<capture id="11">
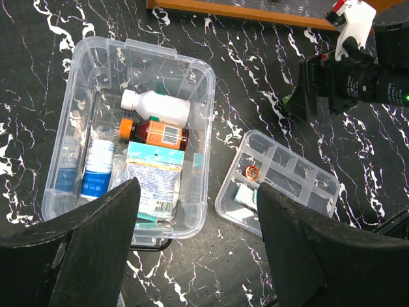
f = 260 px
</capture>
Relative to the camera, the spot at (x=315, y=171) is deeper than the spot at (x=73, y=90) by 8.2 in.
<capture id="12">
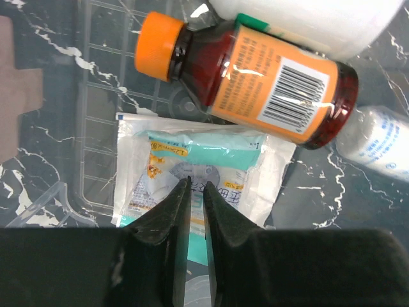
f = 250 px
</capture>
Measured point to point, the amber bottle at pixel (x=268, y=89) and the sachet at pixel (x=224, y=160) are 1.8 in apart.
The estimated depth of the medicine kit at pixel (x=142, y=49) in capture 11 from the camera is 12.0 in.
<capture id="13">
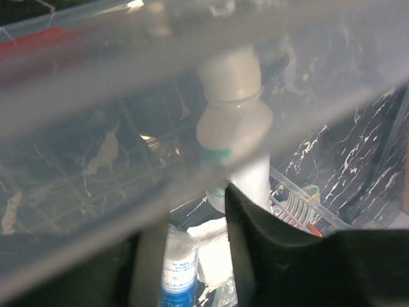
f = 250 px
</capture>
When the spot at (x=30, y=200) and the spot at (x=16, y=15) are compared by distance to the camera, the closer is the spot at (x=16, y=15).
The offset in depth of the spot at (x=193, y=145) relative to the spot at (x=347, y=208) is -8.5 in.
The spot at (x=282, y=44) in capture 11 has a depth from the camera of 20.4 in.
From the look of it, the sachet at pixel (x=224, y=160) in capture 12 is 5.3 in from the camera.
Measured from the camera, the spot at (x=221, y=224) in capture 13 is 9.0 in away.
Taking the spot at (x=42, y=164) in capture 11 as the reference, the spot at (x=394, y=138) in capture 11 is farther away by 8.1 in.
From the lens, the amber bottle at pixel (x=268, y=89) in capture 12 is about 4.2 in away.
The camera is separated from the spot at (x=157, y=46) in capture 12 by 4.3 in.
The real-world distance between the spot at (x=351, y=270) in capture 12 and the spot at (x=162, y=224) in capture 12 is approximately 2.4 in.
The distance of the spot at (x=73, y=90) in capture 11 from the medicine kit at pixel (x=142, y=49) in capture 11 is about 3.7 in.
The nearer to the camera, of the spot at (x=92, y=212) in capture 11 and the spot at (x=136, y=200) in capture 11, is the spot at (x=92, y=212) in capture 11.
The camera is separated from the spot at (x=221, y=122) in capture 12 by 6.2 in.
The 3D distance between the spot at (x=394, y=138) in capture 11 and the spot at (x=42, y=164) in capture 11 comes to 26.7 in.
